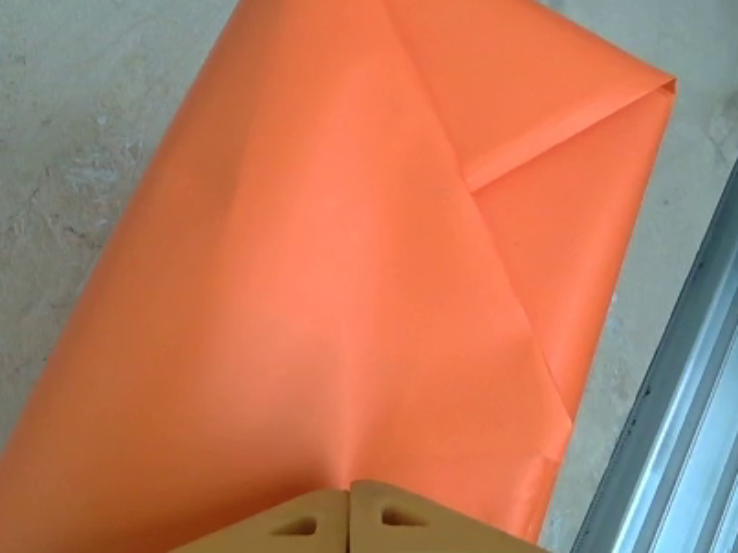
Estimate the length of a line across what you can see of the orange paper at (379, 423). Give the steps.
Real size ≈ 6.8 cm
Edges: (92, 280), (544, 506)
Size in the image = √((544 - 92)² + (506 - 280)²) = 505 px
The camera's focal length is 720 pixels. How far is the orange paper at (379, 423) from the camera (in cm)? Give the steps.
Depth = focal length × real size / size in the image = 720 × 6.8 / 505 = 9.7 cm
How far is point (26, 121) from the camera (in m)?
0.227
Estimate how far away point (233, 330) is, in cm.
8.7
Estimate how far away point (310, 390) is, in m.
0.089
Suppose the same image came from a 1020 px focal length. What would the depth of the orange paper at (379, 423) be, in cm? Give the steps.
Depth = focal length × real size / size in the image = 1020 × 6.8 / 505 = 13.7 cm
